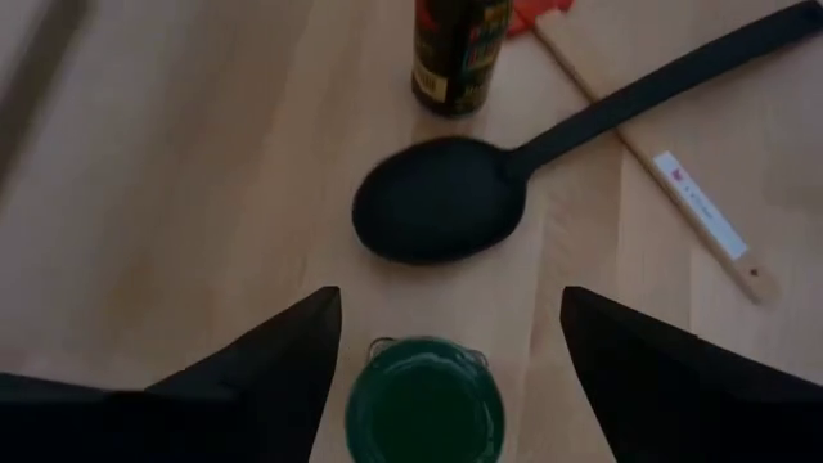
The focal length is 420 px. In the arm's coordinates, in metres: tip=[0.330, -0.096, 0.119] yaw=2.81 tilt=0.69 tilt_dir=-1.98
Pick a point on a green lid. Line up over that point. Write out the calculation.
Green lid: at (423, 405)
Spot straight below the gripper: (420, 345)
Error right in the image ≈ -0.008 m
Error up in the image ≈ -0.024 m
Image right, in the arm's axes = (cos(yaw), sin(yaw)) = (cos(2.81), sin(2.81)) = (-0.946, 0.326)
Image up, in the arm's axes = (-sin(yaw), cos(yaw)) = (-0.326, -0.946)
Move = error right * image right + error up * image up = -0.008 * (-0.946, 0.326) + (-0.024) * (-0.326, -0.946) = (0.015, 0.020) m
Goal = tip + move = (0.330, -0.096) + (0.015, 0.020) = (0.345, -0.076) m
Distance to move = sqrt(0.015^2 + 0.020^2) = 0.025 m
Lined up before the move (within 0.02 m)? 0.025 >= 0.02, so no
